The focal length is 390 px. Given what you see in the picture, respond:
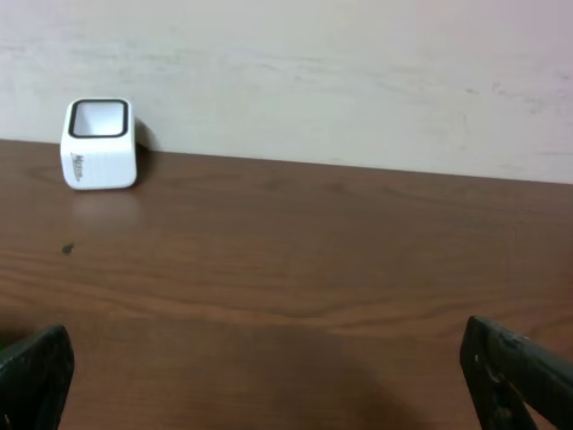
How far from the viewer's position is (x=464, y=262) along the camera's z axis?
42.6 cm

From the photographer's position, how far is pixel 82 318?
0.992ft

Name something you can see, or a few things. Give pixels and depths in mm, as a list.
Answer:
- white scanner (98,142): 449 mm

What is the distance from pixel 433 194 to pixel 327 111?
0.19 m

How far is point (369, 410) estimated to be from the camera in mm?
266

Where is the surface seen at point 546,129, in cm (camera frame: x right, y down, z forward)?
(37.5, -12.4, 58.3)

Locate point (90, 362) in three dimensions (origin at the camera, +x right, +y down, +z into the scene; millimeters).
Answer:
(-142, 107, 270)

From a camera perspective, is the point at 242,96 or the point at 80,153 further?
the point at 242,96

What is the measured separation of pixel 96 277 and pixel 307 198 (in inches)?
10.77

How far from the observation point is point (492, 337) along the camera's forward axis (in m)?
0.09

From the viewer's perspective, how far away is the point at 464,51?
0.53m

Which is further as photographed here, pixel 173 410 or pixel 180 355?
pixel 180 355

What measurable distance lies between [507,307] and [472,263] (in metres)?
0.06

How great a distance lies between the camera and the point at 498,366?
0.08 meters

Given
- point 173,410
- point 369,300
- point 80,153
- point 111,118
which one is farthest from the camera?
point 111,118

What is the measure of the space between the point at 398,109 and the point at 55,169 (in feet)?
1.61

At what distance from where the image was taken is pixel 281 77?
54.0 centimetres

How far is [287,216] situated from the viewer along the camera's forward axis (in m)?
0.47
